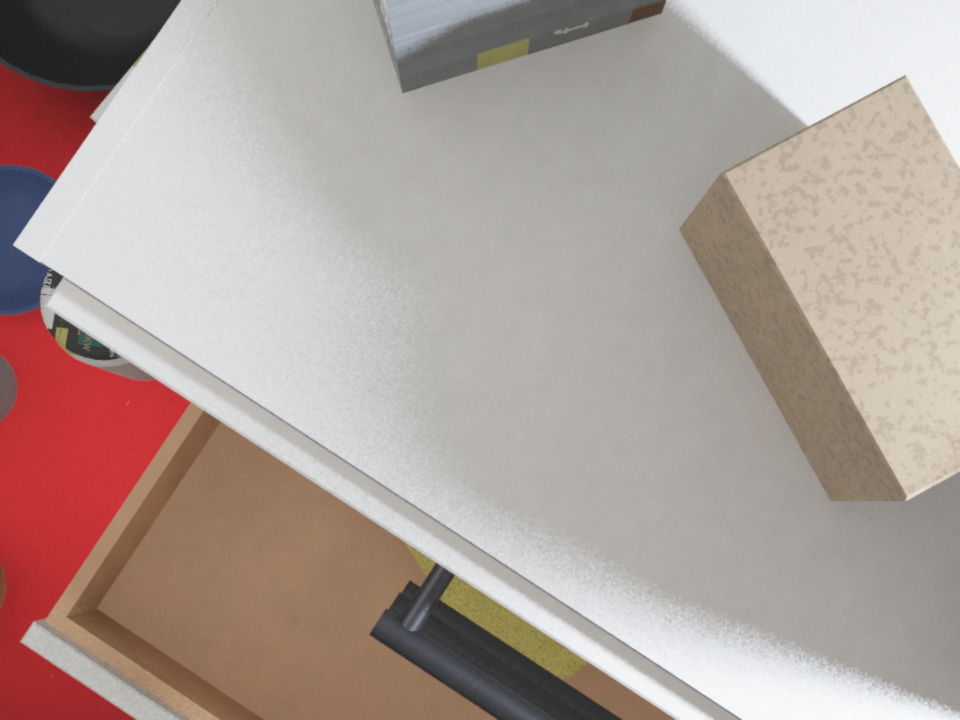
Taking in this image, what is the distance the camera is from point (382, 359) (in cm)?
46.1

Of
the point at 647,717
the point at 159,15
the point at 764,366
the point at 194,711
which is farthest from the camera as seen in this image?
the point at 159,15

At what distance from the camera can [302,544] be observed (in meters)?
0.803

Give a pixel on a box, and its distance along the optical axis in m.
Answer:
[849,290], 0.381 m

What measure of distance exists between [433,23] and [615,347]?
11.9 cm

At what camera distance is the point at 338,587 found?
0.801m

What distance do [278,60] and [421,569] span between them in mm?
396

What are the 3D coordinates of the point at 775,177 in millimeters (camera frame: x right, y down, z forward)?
(79, -49, 384)

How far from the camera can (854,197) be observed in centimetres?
38.3

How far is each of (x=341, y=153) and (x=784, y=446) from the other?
171 millimetres

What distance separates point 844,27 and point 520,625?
0.403 m

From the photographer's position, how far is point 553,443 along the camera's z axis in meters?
0.459

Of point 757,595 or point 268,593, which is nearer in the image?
point 757,595

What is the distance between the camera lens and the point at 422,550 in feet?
1.533

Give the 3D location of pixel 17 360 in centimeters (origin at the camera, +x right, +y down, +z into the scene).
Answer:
(-29.4, 0.0, 91.5)

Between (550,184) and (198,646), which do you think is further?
(198,646)

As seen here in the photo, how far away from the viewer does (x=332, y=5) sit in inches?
18.60

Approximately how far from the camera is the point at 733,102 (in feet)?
1.540
